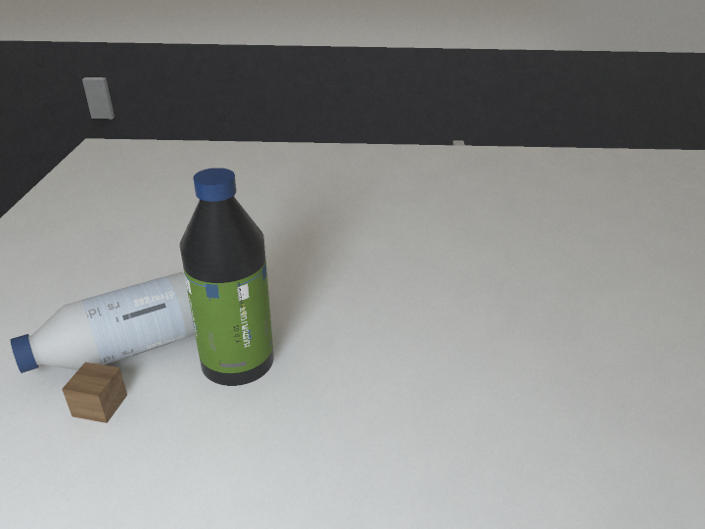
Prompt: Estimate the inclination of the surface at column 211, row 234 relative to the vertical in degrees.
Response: around 29 degrees

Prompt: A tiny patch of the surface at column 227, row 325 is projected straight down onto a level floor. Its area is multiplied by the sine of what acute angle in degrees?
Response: around 0 degrees

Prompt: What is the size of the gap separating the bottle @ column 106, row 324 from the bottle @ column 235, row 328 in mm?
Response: around 6 millimetres

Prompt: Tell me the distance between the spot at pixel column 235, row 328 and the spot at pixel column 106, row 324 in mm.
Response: around 114 millimetres

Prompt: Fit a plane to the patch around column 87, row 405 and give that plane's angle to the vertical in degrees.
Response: around 0 degrees

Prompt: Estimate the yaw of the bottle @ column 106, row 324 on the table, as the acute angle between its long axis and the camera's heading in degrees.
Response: around 59 degrees

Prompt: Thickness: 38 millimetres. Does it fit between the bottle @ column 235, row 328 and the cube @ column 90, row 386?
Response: yes

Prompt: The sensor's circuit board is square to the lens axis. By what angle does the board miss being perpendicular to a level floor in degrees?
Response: around 33 degrees

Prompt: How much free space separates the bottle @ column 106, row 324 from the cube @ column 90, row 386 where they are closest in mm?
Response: around 7 millimetres

